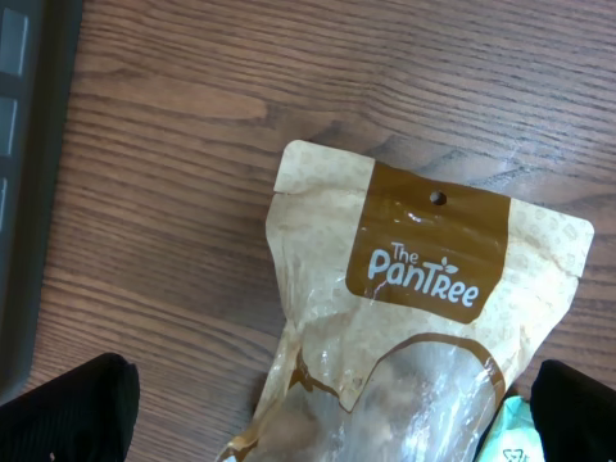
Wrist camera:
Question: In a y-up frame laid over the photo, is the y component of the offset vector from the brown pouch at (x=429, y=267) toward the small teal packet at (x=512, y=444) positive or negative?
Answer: Negative

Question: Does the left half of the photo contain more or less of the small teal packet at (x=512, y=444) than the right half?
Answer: Less

